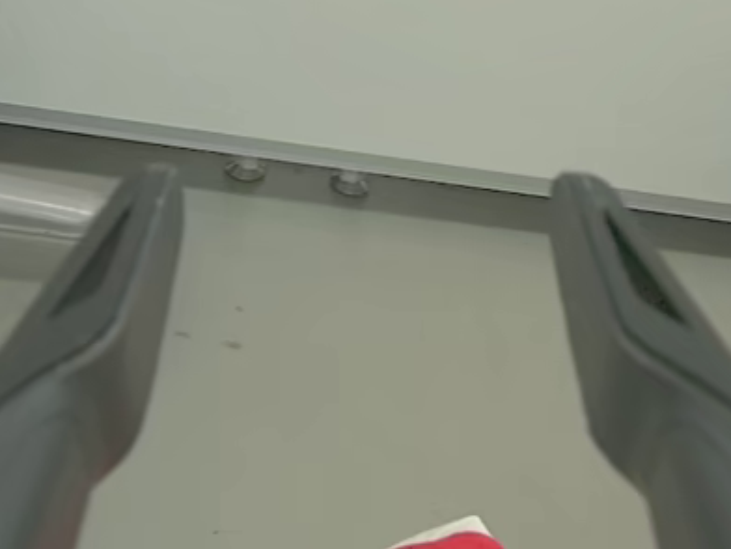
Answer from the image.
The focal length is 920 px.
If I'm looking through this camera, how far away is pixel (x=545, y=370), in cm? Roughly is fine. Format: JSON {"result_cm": 77}
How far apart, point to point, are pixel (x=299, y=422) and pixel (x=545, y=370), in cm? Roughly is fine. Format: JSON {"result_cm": 22}
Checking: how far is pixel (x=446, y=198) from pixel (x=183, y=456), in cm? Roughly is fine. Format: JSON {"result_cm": 39}
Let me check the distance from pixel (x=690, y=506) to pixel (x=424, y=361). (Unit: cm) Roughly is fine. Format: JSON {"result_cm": 68}
